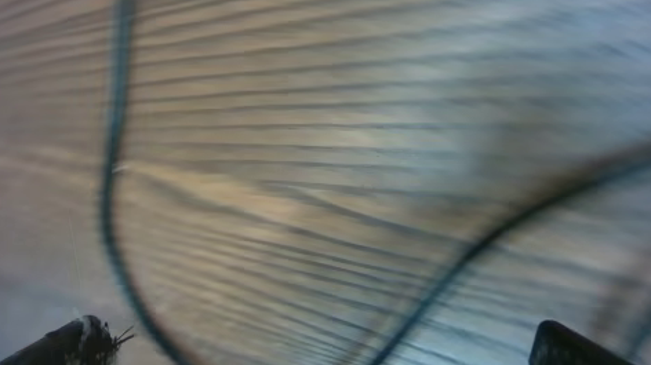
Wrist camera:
the spot at pixel (x=231, y=287) distance from lens ... 19 cm
relative depth the spot at pixel (x=87, y=22) wrt the spot at pixel (x=505, y=278) ... 6 cm
the spot at pixel (x=397, y=342) z distance from camera ... 16 cm
farther target (the spot at pixel (x=628, y=156), the spot at pixel (x=203, y=37)) ... The spot at pixel (x=203, y=37)
